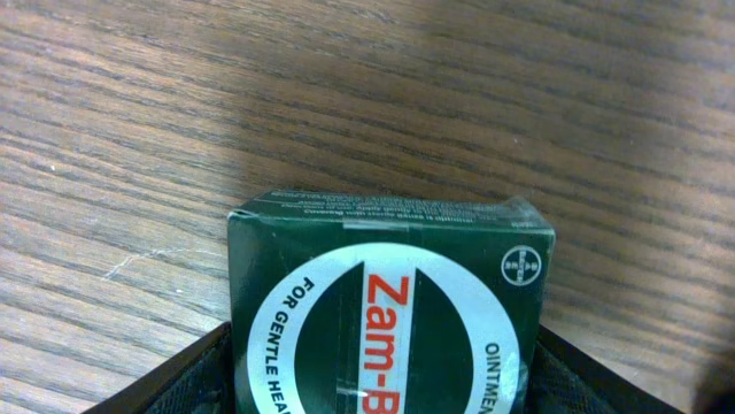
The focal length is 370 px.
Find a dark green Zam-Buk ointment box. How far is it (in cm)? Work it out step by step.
Location: (386, 285)
Edges: (232, 302), (541, 302)
Size in pixels = 541 - 232 = 309 px
Physical size ≈ 5.9 cm
Distance from the camera = focal length · physical size / size in pixels = 370 · 5.9 / 309 = 7.1 cm
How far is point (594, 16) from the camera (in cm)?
8.5
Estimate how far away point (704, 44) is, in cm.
8.4
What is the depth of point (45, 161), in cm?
10.1
